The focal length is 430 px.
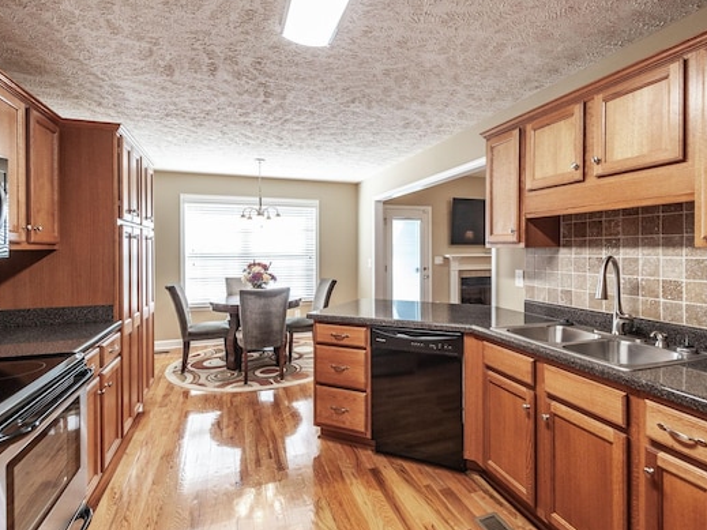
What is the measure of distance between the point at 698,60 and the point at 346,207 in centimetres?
536

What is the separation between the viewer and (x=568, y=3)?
1792 millimetres

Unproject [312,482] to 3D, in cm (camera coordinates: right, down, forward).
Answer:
(-23, 125, 252)

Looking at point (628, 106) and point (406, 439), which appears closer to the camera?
point (628, 106)

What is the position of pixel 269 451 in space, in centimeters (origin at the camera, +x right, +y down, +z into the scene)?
(-55, 124, 293)

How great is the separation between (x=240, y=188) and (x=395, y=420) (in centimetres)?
447

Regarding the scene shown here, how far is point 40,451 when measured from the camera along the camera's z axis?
1724 millimetres

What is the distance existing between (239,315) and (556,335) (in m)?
3.15

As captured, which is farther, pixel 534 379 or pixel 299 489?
pixel 299 489

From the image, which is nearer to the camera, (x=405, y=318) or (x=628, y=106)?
(x=628, y=106)

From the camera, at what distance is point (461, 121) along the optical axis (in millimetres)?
3548

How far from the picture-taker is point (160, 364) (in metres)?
5.18

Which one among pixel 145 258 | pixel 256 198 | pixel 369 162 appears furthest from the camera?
pixel 256 198

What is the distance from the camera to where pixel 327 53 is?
2350mm

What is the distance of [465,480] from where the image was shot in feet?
8.12

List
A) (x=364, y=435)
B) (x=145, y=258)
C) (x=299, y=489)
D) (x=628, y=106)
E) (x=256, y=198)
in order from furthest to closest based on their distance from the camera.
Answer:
(x=256, y=198)
(x=145, y=258)
(x=364, y=435)
(x=299, y=489)
(x=628, y=106)

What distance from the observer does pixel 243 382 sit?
4412 mm

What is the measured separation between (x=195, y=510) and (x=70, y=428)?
75 centimetres

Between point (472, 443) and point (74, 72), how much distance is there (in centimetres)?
320

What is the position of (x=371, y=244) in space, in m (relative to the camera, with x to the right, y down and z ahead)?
(0.27, -0.29, 6.21)

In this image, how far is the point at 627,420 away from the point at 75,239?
305 centimetres

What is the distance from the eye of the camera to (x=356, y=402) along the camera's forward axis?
2897mm

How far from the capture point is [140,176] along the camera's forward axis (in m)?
3.58
